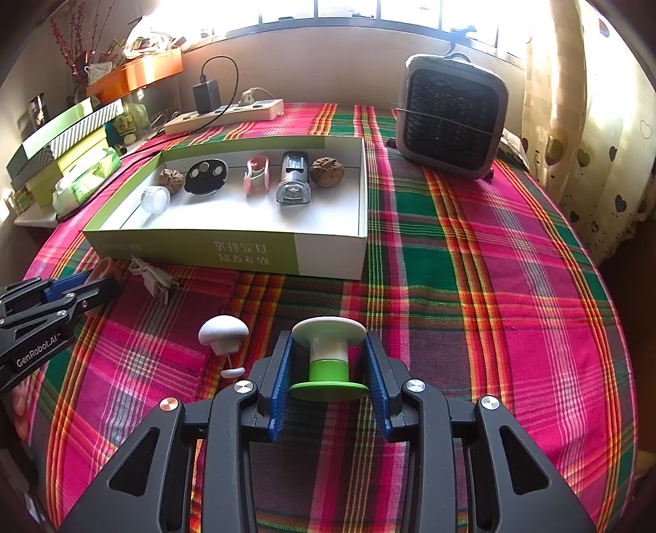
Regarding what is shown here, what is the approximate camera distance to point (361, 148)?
22.5 cm

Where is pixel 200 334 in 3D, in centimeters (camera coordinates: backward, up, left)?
(-11.1, -2.9, 6.2)

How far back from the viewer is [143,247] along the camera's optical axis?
0.149 metres

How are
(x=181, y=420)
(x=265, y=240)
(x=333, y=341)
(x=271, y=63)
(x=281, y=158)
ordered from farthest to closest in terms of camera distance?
(x=271, y=63) → (x=281, y=158) → (x=265, y=240) → (x=333, y=341) → (x=181, y=420)

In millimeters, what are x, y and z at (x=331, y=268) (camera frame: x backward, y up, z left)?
(-148, 4, -3)

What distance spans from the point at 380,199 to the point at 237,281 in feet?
0.452

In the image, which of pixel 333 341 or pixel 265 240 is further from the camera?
pixel 265 240

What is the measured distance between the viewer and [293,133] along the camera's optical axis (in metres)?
0.319

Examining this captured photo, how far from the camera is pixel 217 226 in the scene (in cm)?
19.0

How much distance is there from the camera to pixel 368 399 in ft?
0.364

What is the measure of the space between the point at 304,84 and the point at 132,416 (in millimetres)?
659

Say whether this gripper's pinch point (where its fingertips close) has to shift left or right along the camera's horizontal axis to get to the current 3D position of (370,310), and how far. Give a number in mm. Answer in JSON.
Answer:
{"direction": "right", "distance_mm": 24}

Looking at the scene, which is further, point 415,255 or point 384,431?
point 415,255

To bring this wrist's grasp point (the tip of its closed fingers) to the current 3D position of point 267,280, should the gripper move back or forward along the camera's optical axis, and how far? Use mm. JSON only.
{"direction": "forward", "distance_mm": 27}

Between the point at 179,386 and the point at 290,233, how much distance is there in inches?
4.09

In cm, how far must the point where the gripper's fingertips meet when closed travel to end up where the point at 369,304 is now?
3.5

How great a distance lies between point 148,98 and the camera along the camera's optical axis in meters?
0.387

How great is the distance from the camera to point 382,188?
223 millimetres

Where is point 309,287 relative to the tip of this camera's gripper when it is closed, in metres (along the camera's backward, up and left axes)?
(-0.024, 0.029, 0.011)

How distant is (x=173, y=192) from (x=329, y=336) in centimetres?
22.4

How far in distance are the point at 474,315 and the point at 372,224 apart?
0.332 ft

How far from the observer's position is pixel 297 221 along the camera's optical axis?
0.190 meters

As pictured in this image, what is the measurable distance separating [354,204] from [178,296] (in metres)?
0.152

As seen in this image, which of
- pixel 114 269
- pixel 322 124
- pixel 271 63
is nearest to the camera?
pixel 114 269

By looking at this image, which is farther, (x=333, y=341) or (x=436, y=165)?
(x=436, y=165)

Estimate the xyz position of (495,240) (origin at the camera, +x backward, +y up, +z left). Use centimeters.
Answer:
(-18.1, 3.0, -14.6)

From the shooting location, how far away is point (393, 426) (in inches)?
2.57
